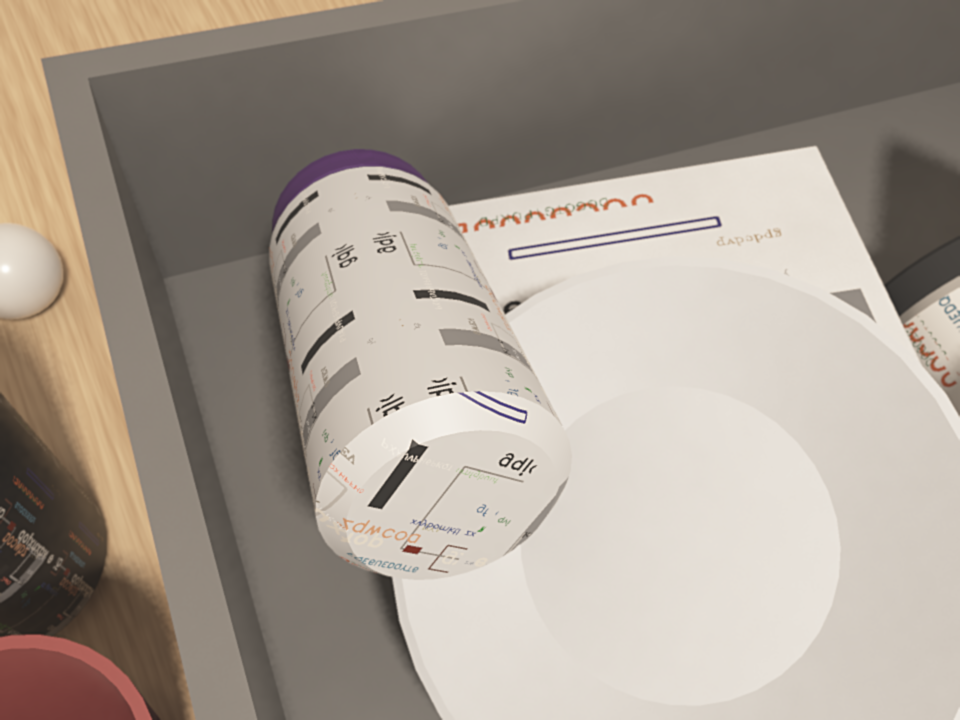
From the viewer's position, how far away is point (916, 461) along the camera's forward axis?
0.782ft

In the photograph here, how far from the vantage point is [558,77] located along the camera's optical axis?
364 millimetres

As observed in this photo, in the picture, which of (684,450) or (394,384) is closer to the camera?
(394,384)

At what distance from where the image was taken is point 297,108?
1.056ft

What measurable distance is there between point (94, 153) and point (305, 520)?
15.4cm

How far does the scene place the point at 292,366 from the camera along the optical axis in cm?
22.4

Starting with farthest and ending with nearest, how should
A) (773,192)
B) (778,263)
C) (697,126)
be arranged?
(697,126)
(773,192)
(778,263)

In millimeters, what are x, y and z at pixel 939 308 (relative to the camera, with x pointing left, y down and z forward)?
(-182, -20, 334)

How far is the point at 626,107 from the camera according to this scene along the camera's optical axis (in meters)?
0.40

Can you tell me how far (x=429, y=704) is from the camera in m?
0.31

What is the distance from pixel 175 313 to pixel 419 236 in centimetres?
18.0

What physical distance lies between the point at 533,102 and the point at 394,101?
67 mm

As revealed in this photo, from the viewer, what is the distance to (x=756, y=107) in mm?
444

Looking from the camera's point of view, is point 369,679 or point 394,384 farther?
point 369,679

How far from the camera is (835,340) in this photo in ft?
0.82

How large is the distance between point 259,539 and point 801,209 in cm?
25.4

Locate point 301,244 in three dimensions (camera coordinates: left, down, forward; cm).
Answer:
(5.1, -3.3, 24.3)
